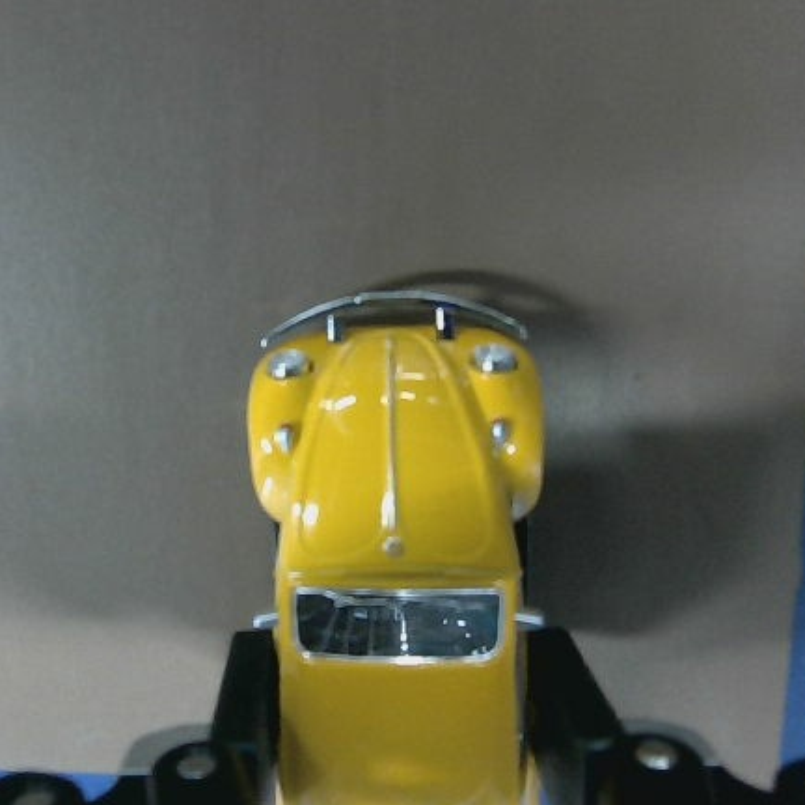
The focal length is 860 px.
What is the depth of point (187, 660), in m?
0.174
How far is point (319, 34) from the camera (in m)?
0.148
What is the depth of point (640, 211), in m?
0.150
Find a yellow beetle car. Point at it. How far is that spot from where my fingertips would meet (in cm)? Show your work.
Where the fingertips would meet: pixel (398, 685), depth ≈ 16.0 cm
Yellow beetle car: pixel (394, 401), depth ≈ 13.1 cm
Forward = object depth − fingertip depth = 13.1 − 16.0 = -2.9 cm
Right of the fingertips ≈ -0.3 cm
Down from the fingertips ≈ -5.4 cm
Total distance = √(forward² + right² + down²) = √((-2.9)² + (-0.3)² + (-5.4)²) = 6.1 cm
